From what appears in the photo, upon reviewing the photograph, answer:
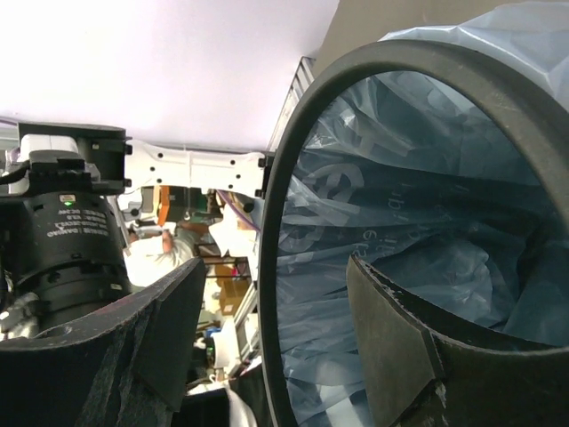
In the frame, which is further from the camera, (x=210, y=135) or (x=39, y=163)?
(x=210, y=135)

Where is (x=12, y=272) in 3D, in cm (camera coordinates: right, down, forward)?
(-14.2, 2.9, 17.9)

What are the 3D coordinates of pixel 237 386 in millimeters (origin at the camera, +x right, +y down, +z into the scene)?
(-160, 583, 1188)

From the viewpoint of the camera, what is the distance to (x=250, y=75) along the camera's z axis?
75.1 centimetres

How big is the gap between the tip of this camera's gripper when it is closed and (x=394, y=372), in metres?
0.071

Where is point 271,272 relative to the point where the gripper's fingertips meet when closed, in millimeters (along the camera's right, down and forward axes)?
(-5, 17, 81)

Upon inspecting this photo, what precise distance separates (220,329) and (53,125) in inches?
36.13

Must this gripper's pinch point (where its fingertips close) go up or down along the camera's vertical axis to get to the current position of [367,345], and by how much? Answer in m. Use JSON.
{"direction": "down", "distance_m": 0.022}

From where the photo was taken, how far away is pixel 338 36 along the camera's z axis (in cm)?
62.0

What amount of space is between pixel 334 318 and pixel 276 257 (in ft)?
0.177

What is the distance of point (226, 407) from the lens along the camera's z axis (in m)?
0.189

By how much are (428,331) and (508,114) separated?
0.197 ft

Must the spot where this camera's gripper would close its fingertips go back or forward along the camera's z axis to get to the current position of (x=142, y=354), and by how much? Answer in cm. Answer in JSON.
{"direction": "back", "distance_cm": 6.8}

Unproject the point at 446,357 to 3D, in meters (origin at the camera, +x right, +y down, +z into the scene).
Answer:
(0.029, 0.025, 0.062)

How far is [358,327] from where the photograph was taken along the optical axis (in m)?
0.127

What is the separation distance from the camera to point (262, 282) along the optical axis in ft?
0.756

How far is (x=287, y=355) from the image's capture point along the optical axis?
0.213 meters

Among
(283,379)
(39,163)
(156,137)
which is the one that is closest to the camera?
(283,379)

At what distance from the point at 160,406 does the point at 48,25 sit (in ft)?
2.359

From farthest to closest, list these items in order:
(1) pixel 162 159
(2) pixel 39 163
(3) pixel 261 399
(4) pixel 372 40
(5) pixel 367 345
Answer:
(3) pixel 261 399, (4) pixel 372 40, (1) pixel 162 159, (2) pixel 39 163, (5) pixel 367 345

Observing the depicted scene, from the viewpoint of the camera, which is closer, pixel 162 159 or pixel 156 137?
pixel 162 159

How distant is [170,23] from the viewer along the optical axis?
626 mm

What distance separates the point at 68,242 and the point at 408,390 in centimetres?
17.8

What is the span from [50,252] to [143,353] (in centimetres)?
13.0

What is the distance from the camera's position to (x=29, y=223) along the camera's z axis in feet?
0.611

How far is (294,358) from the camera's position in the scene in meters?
0.210

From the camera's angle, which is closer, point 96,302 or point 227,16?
point 96,302
